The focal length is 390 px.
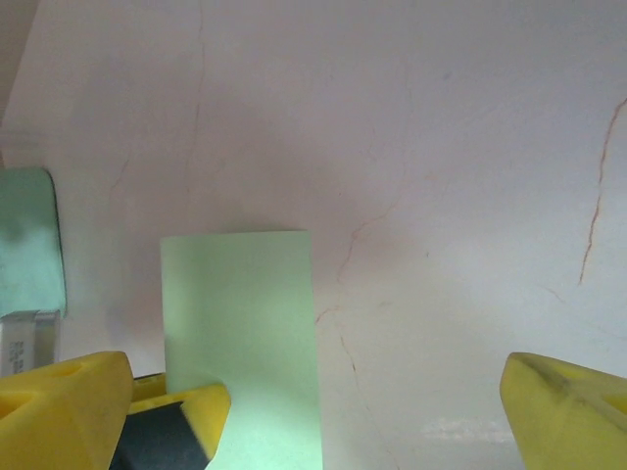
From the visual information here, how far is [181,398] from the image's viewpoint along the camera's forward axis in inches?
8.24

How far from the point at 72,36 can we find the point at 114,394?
48.9 centimetres

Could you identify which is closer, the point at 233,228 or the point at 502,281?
the point at 502,281

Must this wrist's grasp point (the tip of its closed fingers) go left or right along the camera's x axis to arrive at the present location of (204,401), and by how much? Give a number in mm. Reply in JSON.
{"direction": "left", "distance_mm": 61}

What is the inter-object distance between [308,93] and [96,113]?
0.30m

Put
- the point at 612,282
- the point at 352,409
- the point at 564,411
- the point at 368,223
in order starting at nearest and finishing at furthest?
the point at 564,411 → the point at 612,282 → the point at 368,223 → the point at 352,409

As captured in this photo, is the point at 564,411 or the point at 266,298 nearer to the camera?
the point at 564,411

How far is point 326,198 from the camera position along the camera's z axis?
0.22 metres

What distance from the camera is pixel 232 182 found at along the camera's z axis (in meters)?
0.27

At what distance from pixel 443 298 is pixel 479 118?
8.1cm

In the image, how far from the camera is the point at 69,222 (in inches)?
20.01

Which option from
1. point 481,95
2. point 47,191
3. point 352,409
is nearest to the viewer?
point 481,95

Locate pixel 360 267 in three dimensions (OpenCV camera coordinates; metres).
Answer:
(0.026, 0.018, 0.208)

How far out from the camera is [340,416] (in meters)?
0.23

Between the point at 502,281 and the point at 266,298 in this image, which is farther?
the point at 266,298

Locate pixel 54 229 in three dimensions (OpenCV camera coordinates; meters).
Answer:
(-0.357, -0.008, 0.530)

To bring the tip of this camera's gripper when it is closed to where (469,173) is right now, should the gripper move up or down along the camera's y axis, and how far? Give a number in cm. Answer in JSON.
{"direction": "up", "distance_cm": 6.0}

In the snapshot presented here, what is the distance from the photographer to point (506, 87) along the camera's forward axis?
0.15m

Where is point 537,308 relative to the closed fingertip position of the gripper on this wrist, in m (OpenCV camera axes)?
(0.089, -0.004, 0.060)

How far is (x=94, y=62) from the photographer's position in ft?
1.31

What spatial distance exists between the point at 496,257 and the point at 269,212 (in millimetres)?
139

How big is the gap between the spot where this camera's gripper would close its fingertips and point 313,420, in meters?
0.17

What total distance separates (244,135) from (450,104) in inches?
5.49

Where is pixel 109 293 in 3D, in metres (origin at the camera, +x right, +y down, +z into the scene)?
(-0.234, 0.067, 0.443)

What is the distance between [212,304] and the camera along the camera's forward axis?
0.790ft

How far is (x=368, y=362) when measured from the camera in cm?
21.1

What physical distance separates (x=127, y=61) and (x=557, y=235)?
0.37 m
